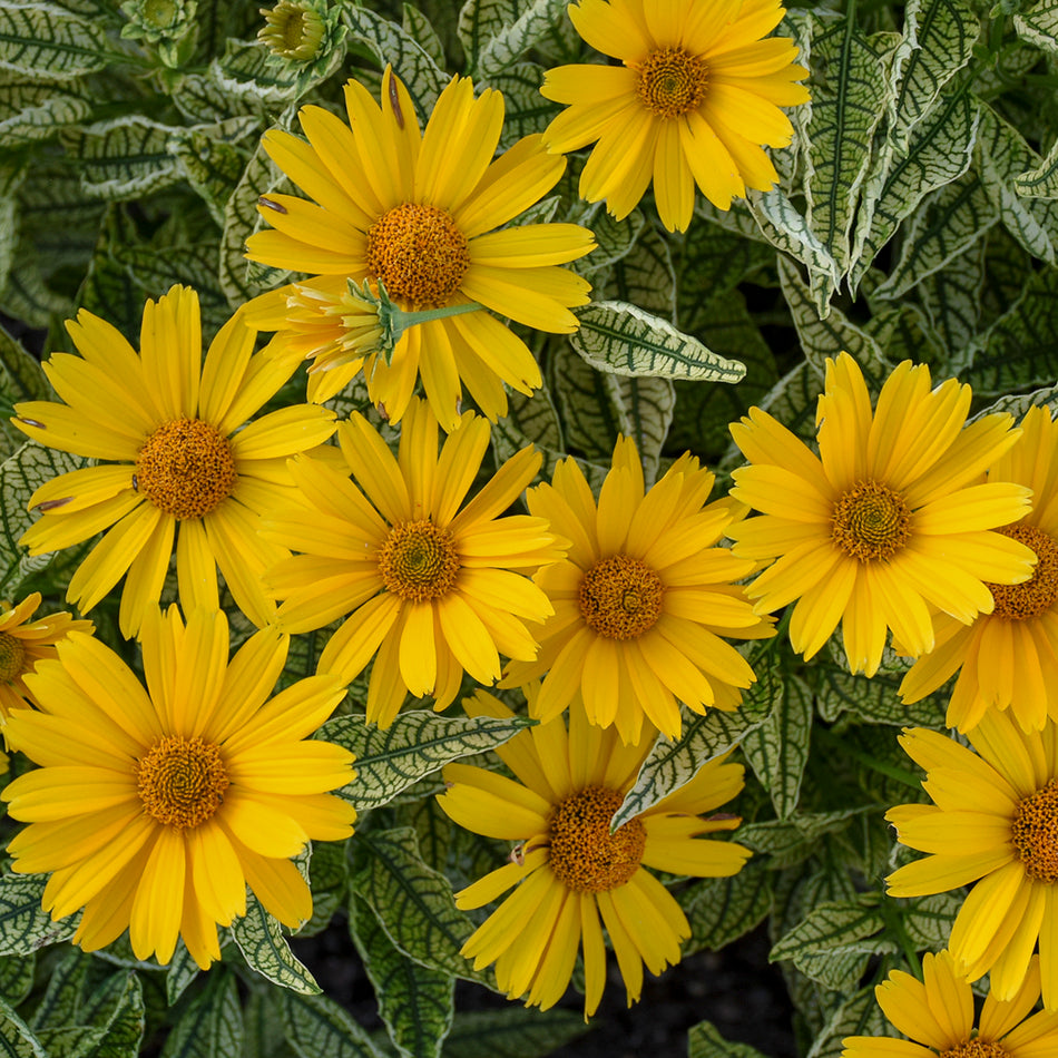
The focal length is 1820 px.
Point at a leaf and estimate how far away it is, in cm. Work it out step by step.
Position in the image: (842, 127)
Edges: (822, 299), (853, 20)
Apparent size = sqrt((853 - 822)^2 + (299 - 20)^2) = 281 px
True size: about 5.6 cm
Depth = focal length * true size / apparent size = 1820 * 5.6 / 281 = 36.3 cm
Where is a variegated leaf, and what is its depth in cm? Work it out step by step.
Position in the image: (645, 346)
Edges: (580, 326), (743, 373)
Apparent size = sqrt((743 - 580)^2 + (373 - 326)^2) = 170 px
True size: about 3.3 cm
Depth = focal length * true size / apparent size = 1820 * 3.3 / 170 = 35.3 cm
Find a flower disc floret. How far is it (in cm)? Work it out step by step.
Position in the image: (594, 842)
Edges: (584, 789), (604, 891)
Apparent size = sqrt((604 - 584)^2 + (891 - 789)^2) = 104 px
True size: about 2.1 cm
Depth = focal length * true size / apparent size = 1820 * 2.1 / 104 = 36.8 cm
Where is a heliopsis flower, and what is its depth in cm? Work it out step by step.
Position in the image: (420, 246)
Edges: (310, 106), (530, 390)
Apparent size = sqrt((530 - 310)^2 + (390 - 106)^2) = 359 px
True size: about 6.8 cm
Depth = focal length * true size / apparent size = 1820 * 6.8 / 359 = 34.5 cm
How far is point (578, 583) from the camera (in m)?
0.35
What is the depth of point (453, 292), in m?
0.35
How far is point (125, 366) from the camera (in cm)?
35.9
